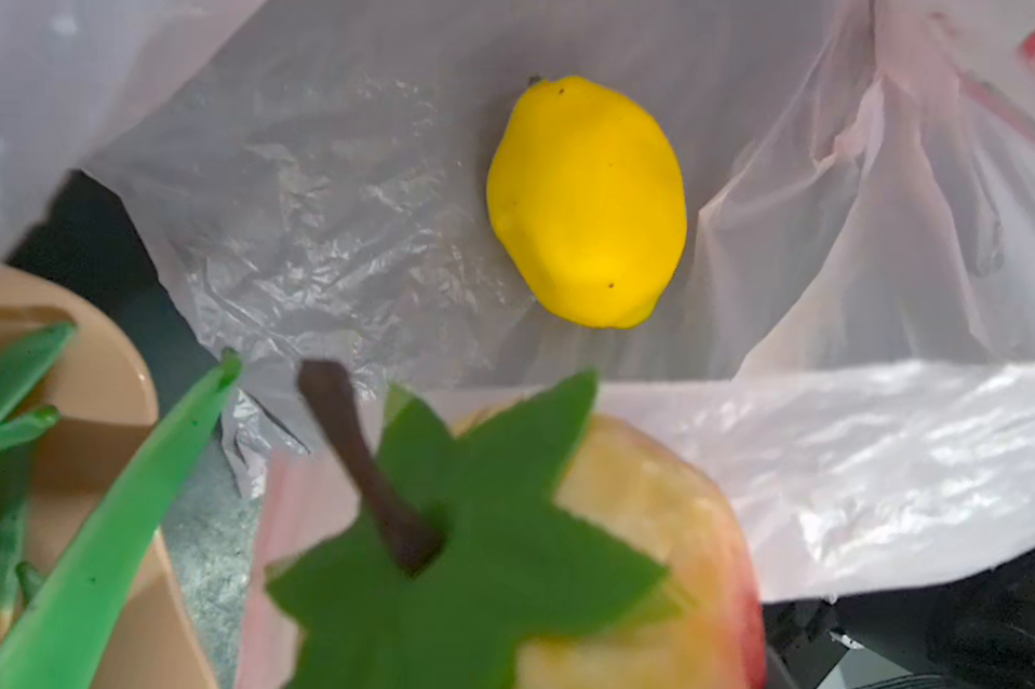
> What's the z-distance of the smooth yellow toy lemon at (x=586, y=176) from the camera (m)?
0.241
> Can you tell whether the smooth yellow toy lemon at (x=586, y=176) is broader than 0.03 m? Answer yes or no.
Yes.
